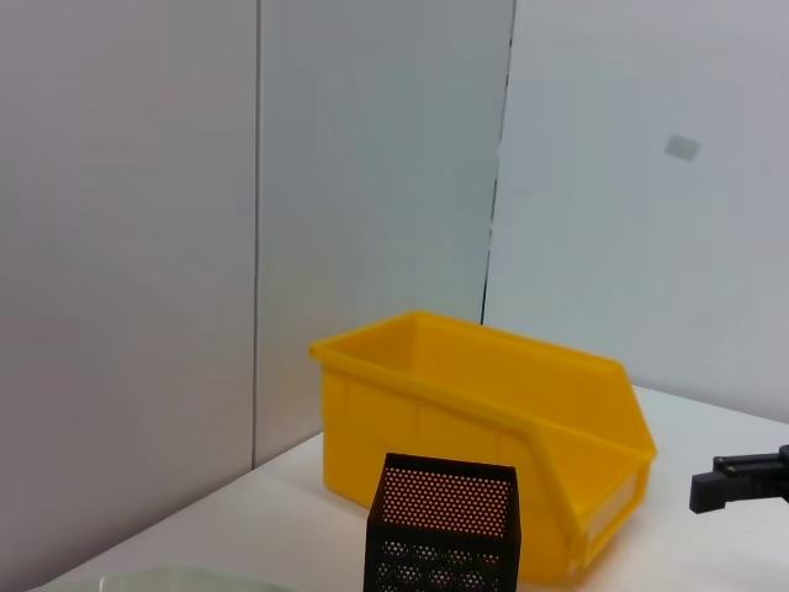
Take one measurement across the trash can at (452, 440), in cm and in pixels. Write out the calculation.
Physical size ≈ 23.7 cm
Edge pixels: (324, 406), (645, 491)
Size in the image = √((645 − 324)² + (491 − 406)²) = 332 px
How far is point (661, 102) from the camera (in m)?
0.781
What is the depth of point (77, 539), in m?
0.485
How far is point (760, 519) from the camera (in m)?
0.588
